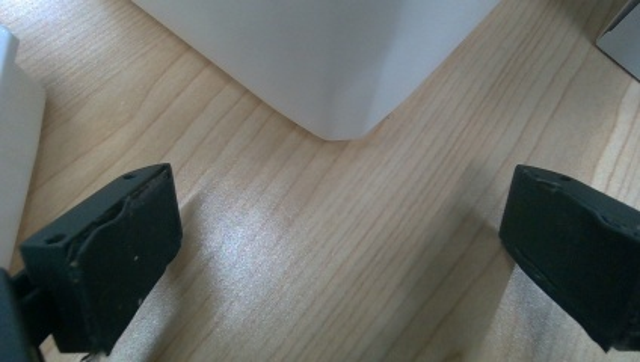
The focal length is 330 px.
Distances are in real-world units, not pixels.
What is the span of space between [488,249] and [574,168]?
1.72 inches

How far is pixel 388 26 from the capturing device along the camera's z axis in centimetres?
6.7

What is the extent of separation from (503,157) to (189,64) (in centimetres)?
11.6

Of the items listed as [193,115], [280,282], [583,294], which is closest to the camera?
[583,294]

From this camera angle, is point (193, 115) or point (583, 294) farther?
point (193, 115)

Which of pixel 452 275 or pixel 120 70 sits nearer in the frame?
pixel 452 275

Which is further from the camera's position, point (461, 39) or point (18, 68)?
point (461, 39)

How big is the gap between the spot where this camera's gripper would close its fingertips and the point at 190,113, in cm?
5.3

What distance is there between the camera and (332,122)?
91mm

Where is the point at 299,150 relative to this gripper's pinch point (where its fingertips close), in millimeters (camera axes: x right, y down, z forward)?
(-12, -6, 2)

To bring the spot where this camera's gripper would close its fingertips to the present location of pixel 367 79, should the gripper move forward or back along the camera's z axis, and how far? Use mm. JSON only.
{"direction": "back", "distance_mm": 35}

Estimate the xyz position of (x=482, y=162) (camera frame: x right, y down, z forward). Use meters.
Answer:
(0.054, -0.006, 0.109)

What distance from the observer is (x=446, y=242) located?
98 mm

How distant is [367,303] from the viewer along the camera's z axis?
92 millimetres

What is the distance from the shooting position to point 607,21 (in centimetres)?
13.3

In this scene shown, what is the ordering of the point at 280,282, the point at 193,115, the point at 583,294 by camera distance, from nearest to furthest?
1. the point at 583,294
2. the point at 280,282
3. the point at 193,115

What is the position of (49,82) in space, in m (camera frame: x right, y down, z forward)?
(-0.098, -0.036, 0.117)

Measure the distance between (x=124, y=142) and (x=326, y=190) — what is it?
0.228 ft

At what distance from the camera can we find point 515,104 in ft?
0.39

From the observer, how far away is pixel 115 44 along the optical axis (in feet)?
0.41

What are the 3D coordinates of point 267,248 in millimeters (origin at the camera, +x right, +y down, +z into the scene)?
(-15, 20, 97)

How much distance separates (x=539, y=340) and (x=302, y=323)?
65 millimetres

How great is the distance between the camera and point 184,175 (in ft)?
0.34

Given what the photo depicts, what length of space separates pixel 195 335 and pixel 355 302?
44 millimetres

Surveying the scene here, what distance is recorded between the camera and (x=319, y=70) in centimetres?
7.9

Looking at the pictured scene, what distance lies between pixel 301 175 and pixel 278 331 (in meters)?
0.05

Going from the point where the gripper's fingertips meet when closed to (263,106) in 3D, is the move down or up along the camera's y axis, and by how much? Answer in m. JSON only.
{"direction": "up", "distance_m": 0.022}
